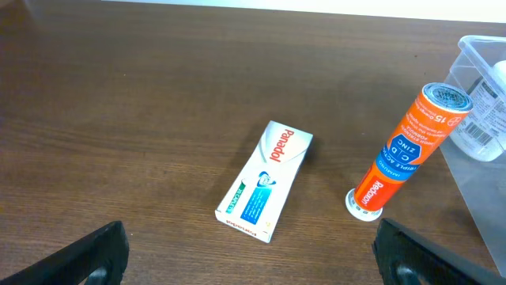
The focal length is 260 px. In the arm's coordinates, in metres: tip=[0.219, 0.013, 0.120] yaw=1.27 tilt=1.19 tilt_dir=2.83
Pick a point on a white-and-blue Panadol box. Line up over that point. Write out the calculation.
White-and-blue Panadol box: at (250, 207)
Spot straight below the gripper: below the picture
Gap right in the picture ≈ 0.002 m
Gap up in the picture ≈ 0.065 m
Picture right, in the arm's axes = (cos(yaw), sin(yaw)) = (cos(1.27), sin(1.27)) = (0.296, 0.955)
Picture up, in the arm's axes = (-sin(yaw), cos(yaw)) = (-0.955, 0.296)
Move = gap right * picture right + gap up * picture up = 0.002 * (0.296, 0.955) + 0.065 * (-0.955, 0.296) = (-0.061, 0.021) m
Goal = tip + move = (0.219, 0.013) + (-0.061, 0.021) = (0.158, 0.034) m
Length of the move = sqrt((-0.061)^2 + 0.021^2) = 0.065 m
Already lined up (within 0.02 m)? 0.065 >= 0.02, so no
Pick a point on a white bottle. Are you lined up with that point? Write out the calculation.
White bottle: at (478, 134)
Spot straight below the gripper: below the picture
Gap right in the picture ≈ 0.232 m
Gap up in the picture ≈ 0.140 m
Picture right, in the arm's axes = (cos(yaw), sin(yaw)) = (cos(1.27), sin(1.27)) = (0.296, 0.955)
Picture up, in the arm's axes = (-sin(yaw), cos(yaw)) = (-0.955, 0.296)
Move = gap right * picture right + gap up * picture up = 0.232 * (0.296, 0.955) + 0.140 * (-0.955, 0.296) = (-0.065, 0.263) m
Goal = tip + move = (0.219, 0.013) + (-0.065, 0.263) = (0.154, 0.276) m
Length of the move = sqrt((-0.065)^2 + 0.263^2) = 0.271 m
Lined up (within 0.02 m)? 0.271 >= 0.02, so no
